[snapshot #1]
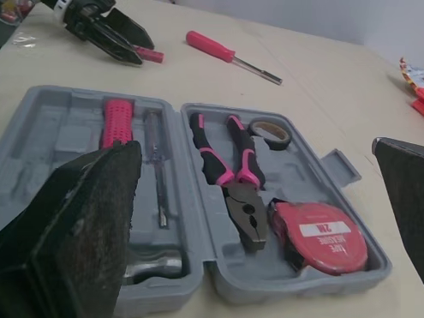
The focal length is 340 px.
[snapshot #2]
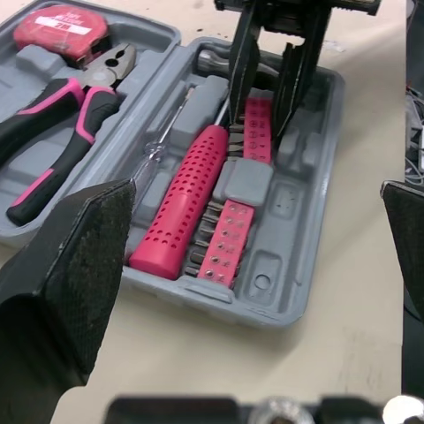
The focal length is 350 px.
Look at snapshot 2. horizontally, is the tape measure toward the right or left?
left
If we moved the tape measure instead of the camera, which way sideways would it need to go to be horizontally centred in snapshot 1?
left
